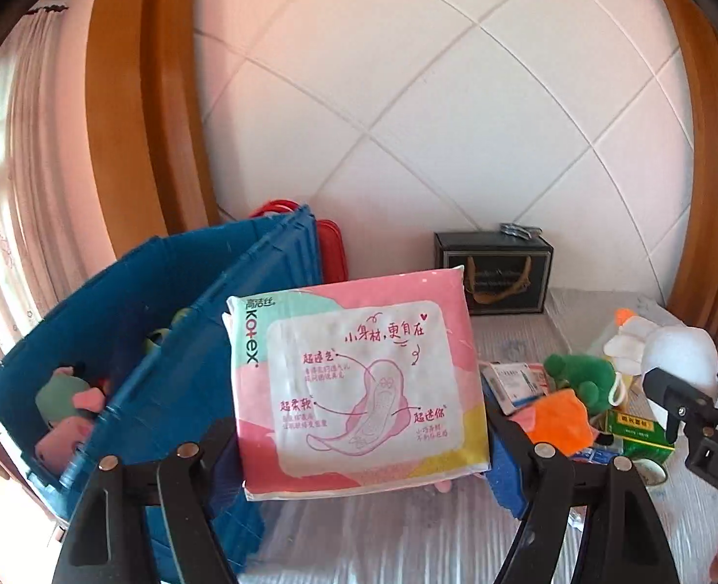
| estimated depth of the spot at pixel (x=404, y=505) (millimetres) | 313 |
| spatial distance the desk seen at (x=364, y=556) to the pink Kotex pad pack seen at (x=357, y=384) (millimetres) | 332 |
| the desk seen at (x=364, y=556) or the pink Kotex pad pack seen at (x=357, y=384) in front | pink Kotex pad pack |
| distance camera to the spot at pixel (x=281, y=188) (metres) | 0.733 |
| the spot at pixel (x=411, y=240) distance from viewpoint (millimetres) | 749 |
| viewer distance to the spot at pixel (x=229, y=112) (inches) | 25.4 |
